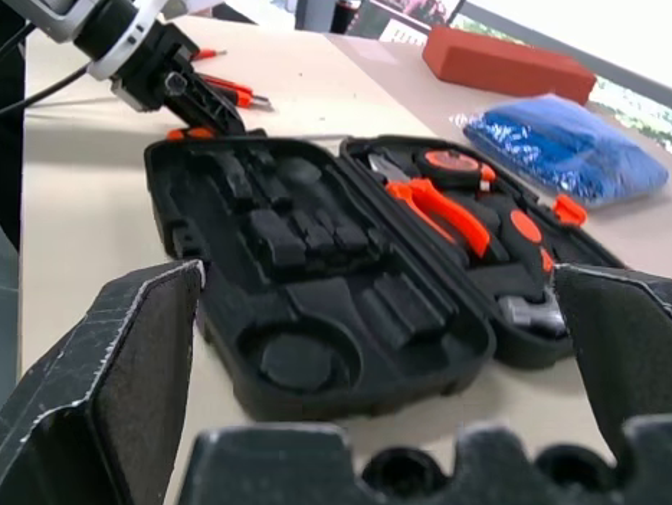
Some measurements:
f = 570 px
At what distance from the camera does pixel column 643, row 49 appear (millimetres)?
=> Around 872 millimetres.
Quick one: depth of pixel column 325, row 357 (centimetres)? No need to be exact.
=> It's about 27 centimetres away.
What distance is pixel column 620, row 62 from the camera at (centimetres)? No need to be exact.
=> 90 centimetres, roughly.
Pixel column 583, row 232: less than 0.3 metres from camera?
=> nope
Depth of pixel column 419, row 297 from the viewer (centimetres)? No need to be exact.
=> Depth: 32 centimetres.
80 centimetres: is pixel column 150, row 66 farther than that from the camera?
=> nope
